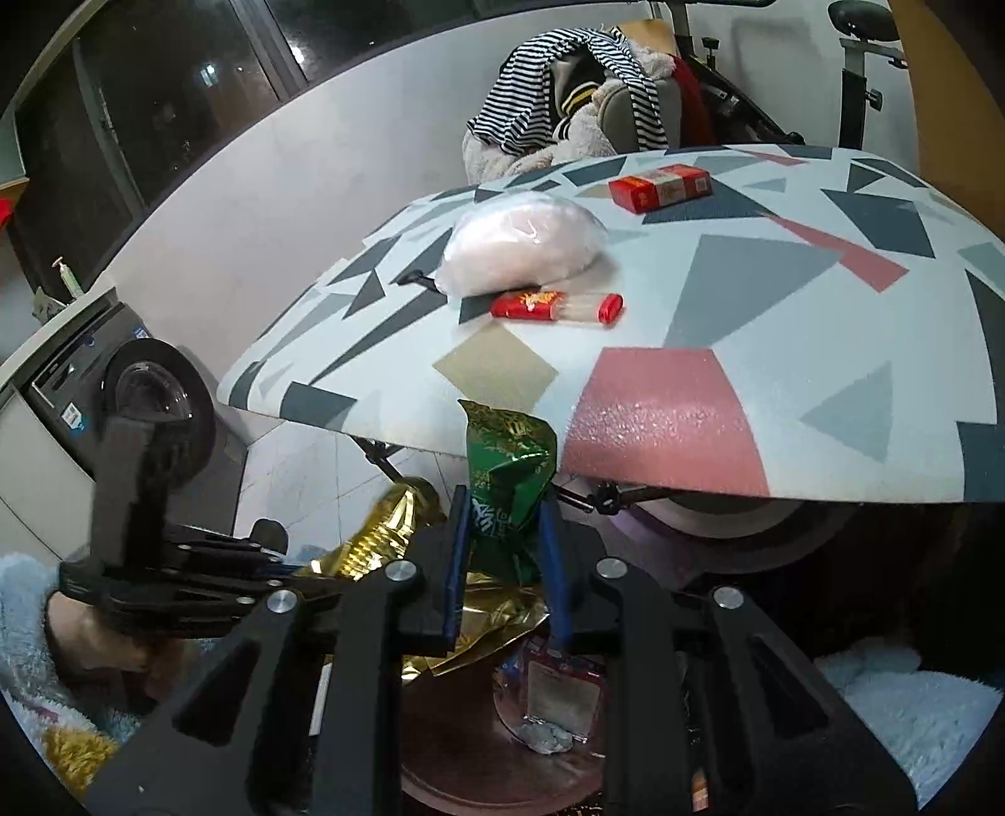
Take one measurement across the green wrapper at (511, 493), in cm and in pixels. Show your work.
Actual span ≈ 5.9 cm
Opposite edges: (507, 410), (517, 583)
Span in pixels = √((517 − 507)² + (583 − 410)²) = 173 px
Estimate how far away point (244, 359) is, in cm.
47.1
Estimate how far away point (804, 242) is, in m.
0.19
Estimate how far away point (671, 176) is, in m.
0.29
